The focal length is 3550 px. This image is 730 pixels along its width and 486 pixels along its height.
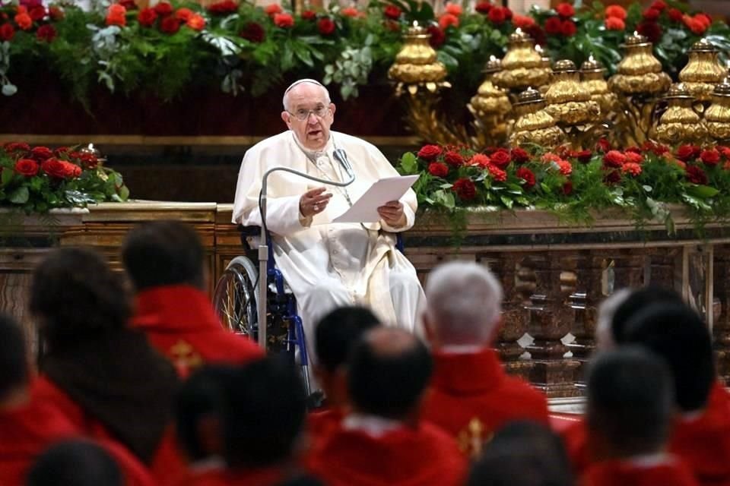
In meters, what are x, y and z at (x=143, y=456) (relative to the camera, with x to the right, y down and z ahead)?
(-0.51, 0.49, 8.22)

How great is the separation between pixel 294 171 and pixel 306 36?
850 centimetres

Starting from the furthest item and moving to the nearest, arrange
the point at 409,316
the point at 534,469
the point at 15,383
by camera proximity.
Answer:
the point at 409,316 → the point at 15,383 → the point at 534,469

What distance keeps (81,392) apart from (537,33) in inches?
640

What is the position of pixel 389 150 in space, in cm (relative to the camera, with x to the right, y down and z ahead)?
(17, -63, 2427)

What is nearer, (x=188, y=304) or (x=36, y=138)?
(x=188, y=304)

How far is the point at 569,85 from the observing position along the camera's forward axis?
20359 millimetres

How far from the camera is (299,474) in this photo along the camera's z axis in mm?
6273

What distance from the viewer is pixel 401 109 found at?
24.2 m

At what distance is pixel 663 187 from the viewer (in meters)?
18.1

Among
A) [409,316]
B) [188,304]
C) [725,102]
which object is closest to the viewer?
[188,304]

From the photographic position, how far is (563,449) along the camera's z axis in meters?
6.86

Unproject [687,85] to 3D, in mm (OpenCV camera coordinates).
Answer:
(1897, -927, 20844)

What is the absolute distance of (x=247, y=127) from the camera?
23.9 m

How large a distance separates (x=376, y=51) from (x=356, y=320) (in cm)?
1475

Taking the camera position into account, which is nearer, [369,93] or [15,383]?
[15,383]

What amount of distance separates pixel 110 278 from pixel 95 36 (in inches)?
555

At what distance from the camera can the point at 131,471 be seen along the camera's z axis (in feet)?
24.7

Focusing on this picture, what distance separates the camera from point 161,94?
74.7 feet

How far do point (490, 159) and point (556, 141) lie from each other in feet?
8.36

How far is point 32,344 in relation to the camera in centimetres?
1702

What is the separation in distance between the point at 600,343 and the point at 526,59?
13477mm

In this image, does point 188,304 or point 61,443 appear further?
point 188,304
